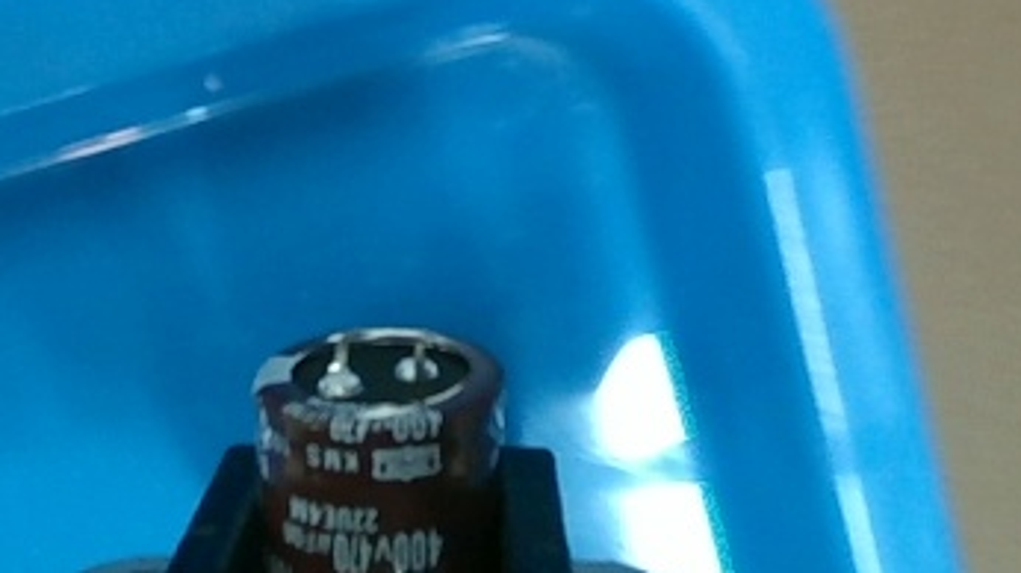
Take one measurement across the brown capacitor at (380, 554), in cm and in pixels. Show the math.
Real size ≈ 2.8 cm
Edge pixels: (268, 556), (501, 553)
Size in pixels = √((501 - 268)² + (556 - 553)²) = 233 px
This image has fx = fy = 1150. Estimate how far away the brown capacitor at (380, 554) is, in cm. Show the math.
Depth = focal length × real size / size in pixels = 1150 × 2.8 / 233 = 13.8 cm
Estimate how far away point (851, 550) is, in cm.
14.1
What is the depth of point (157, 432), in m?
0.164
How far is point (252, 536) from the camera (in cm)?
13.9
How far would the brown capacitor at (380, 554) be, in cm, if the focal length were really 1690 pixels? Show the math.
Depth = focal length × real size / size in pixels = 1690 × 2.8 / 233 = 20.3 cm
